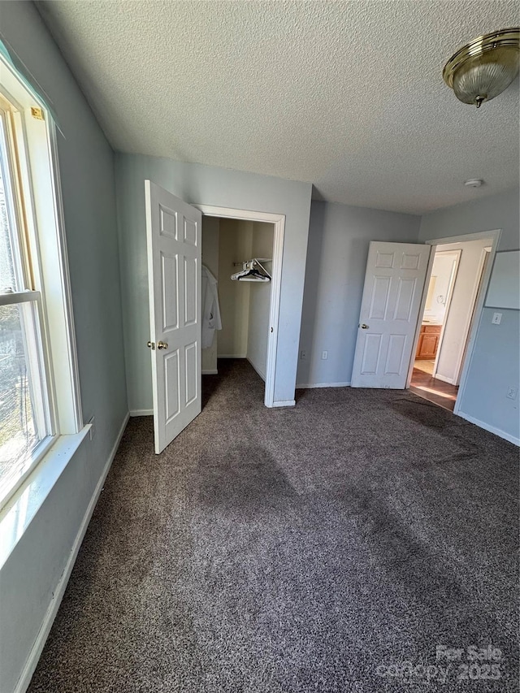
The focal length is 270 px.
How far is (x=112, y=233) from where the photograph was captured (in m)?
2.22

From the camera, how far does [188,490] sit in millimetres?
1813

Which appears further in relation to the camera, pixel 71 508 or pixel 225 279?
pixel 225 279

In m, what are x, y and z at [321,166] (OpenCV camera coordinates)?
(0.52, -1.52, 2.29)

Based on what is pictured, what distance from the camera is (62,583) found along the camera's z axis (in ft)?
3.91

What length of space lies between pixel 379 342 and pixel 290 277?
1742mm

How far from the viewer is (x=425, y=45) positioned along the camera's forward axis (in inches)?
44.3

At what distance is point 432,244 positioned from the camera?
3523 mm

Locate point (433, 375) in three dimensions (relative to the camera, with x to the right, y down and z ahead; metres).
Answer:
(2.95, 0.50, 4.61)

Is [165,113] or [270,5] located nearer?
[270,5]

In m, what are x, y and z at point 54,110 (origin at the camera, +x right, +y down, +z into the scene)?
(-0.91, -1.04, 1.20)

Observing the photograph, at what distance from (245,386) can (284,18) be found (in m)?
3.26

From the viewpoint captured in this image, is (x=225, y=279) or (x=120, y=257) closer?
(x=120, y=257)

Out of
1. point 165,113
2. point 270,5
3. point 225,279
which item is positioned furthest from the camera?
point 225,279

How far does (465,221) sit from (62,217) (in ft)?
12.6

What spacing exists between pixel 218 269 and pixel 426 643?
429 cm

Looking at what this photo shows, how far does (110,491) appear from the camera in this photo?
1.77 meters

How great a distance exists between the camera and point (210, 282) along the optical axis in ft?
12.4

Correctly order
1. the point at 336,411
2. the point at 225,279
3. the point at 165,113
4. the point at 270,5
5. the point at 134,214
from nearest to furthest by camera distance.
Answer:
the point at 270,5, the point at 165,113, the point at 134,214, the point at 336,411, the point at 225,279

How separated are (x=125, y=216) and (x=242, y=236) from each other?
2605mm

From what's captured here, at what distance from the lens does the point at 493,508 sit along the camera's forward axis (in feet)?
5.95

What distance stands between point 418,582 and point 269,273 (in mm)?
3420

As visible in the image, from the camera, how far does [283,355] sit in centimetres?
302
